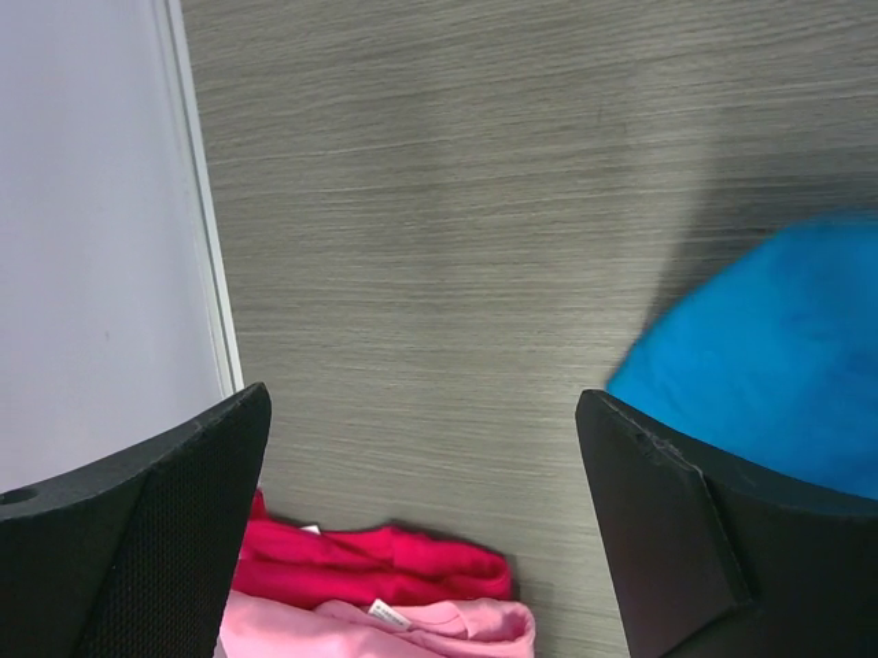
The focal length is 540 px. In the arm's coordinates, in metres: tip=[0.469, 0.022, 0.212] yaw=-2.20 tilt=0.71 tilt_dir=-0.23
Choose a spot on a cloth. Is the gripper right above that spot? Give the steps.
Cloth: at (291, 565)
Going straight down, the gripper lands at: (530, 292)
Gap right in the image ≈ -0.176 m
Gap up in the image ≈ -0.224 m
Image right, in the arm's axes = (cos(yaw), sin(yaw)) = (cos(-2.20), sin(-2.20)) = (-0.589, -0.808)
Image up, in the arm's axes = (-sin(yaw), cos(yaw)) = (0.808, -0.589)
Move = gap right × image right + gap up × image up = -0.176 × (-0.589, -0.808) + (-0.224) × (0.808, -0.589) = (-0.077, 0.274) m
Target = tip + move = (0.469, 0.022) + (-0.077, 0.274) = (0.392, 0.296) m
Distance to move = √((-0.077)² + 0.274²) = 0.285 m
Lined up (within 0.02 m)? 0.285 ≥ 0.02, so no
